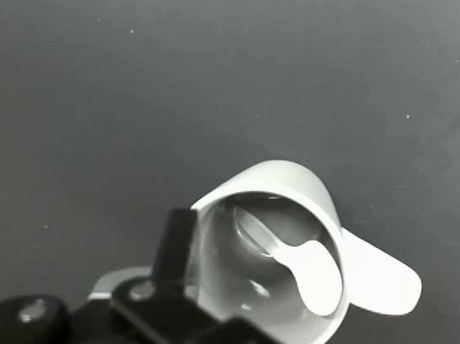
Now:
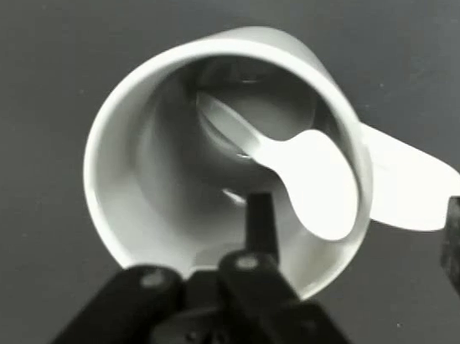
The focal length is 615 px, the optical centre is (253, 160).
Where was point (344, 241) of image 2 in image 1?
[331, 316]
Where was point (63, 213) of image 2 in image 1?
hidden
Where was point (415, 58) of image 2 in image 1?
[398, 188]
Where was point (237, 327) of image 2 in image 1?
on the gripper
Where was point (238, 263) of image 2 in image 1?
on the gripper
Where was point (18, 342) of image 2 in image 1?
out of view
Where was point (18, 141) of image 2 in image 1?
[96, 234]
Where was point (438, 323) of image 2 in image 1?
out of view
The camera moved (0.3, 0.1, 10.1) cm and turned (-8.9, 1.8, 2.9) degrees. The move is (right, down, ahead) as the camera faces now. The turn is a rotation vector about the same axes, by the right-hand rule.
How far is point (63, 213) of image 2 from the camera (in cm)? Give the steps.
In image 1: hidden, so can't triangulate
Depth ≈ 32.8 cm
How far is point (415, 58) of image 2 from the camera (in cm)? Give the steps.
In image 1: (398, 188)
Lens distortion: small
Without the rotation = (398, 188) rotated by (8.9, -1.8, -2.9) degrees = (377, 85)
Parallax in x = 377 - 415 = -38 px
Pixels from centre = 377 - 253 = 124 px
Depth = (focal length * move right - pixels from centre * move ahead) / parallax = (615 * 0.3 - 124 * 10.1) / (-38) = (184.5 - 1252.4) / (-38) = -1067.9 / (-38) = 28.1 cm
